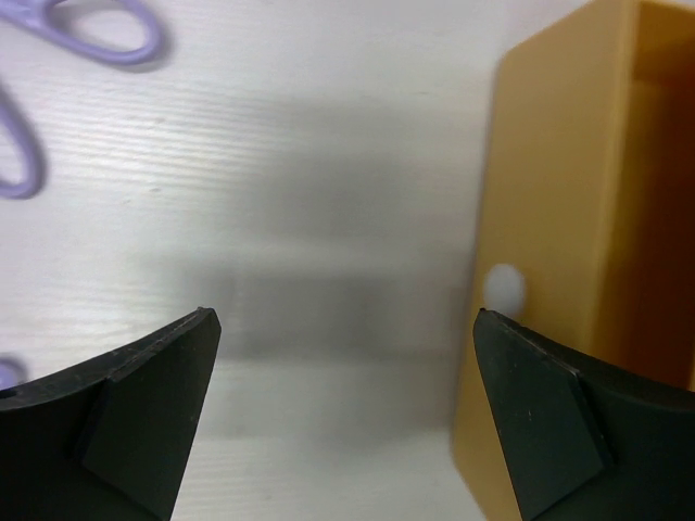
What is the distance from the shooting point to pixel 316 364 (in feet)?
0.604

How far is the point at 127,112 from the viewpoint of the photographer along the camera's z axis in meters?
0.154

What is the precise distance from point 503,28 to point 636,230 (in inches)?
4.10

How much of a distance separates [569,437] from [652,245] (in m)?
0.142

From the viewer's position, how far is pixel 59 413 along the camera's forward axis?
0.228 feet

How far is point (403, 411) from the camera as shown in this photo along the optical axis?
7.72 inches

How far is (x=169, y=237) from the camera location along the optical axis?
0.164 m

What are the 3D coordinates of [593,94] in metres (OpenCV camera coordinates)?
(0.070, -0.046, 0.119)

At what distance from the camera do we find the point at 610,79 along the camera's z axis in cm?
11.3

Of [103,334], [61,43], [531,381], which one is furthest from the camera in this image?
[103,334]

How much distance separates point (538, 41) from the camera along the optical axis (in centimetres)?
14.6

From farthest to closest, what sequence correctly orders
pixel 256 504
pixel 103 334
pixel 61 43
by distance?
pixel 256 504
pixel 103 334
pixel 61 43

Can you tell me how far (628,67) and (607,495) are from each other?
104mm

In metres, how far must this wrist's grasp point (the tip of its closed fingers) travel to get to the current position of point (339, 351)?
0.041

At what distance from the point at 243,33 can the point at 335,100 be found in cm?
4.1

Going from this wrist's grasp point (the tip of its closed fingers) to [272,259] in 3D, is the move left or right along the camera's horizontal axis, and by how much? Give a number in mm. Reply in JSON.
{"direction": "left", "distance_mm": 29}

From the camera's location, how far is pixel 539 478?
0.098 m

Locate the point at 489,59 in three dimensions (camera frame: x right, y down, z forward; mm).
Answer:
(60, -82, 174)

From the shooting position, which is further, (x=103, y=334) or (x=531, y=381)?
(x=103, y=334)

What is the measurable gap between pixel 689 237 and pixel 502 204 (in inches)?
3.46

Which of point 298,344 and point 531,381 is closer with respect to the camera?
point 531,381

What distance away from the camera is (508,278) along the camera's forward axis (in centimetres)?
15.6

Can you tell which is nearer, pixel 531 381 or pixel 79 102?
pixel 531 381

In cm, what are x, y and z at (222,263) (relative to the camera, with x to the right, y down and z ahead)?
(-4.8, 0.2, 16.9)

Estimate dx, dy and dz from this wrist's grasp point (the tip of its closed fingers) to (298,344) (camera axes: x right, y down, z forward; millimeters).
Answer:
(-19, 16, 32)

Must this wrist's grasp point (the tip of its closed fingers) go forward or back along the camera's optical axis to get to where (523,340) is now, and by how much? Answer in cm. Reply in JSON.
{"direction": "back", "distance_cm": 4.1}

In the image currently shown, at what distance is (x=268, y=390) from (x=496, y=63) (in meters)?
0.167
